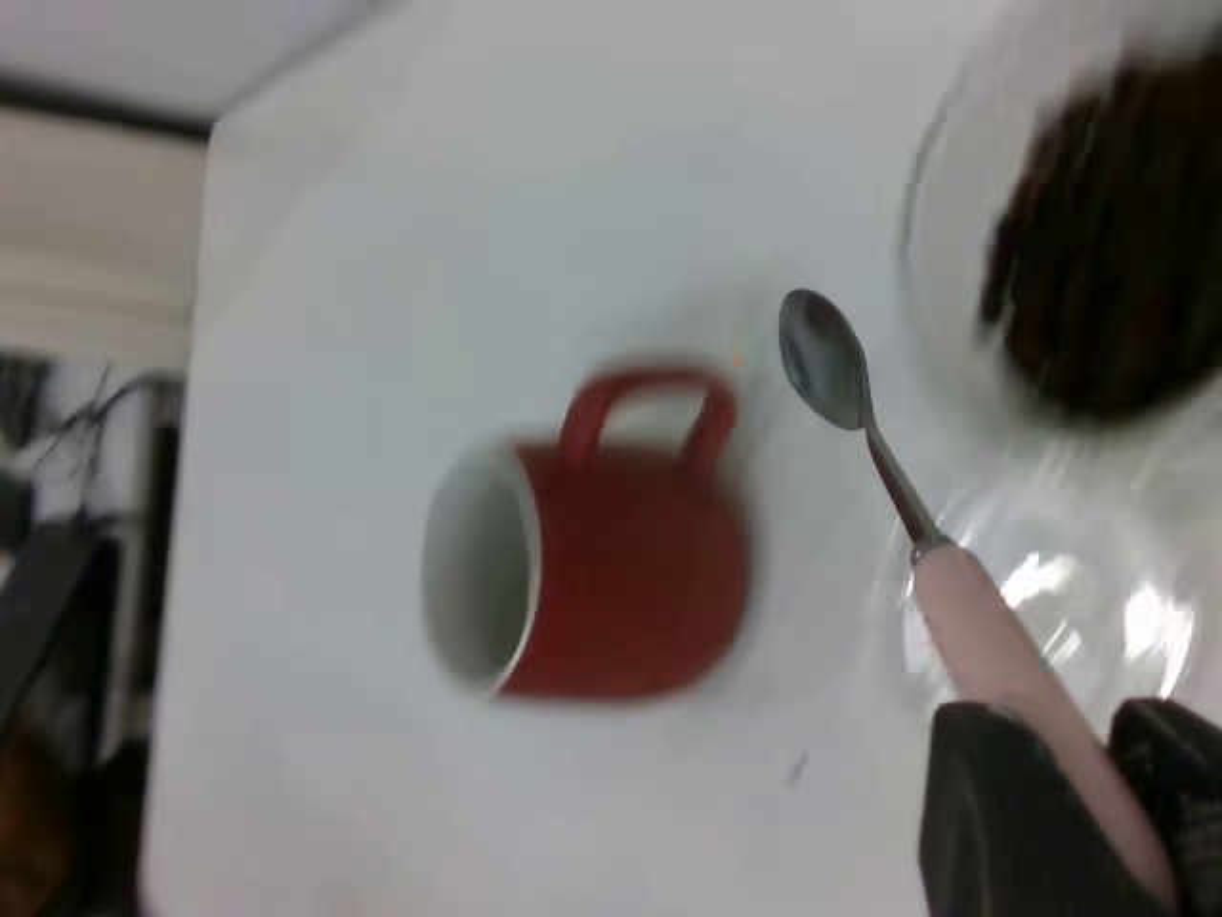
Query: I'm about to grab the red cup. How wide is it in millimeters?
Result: 107 millimetres
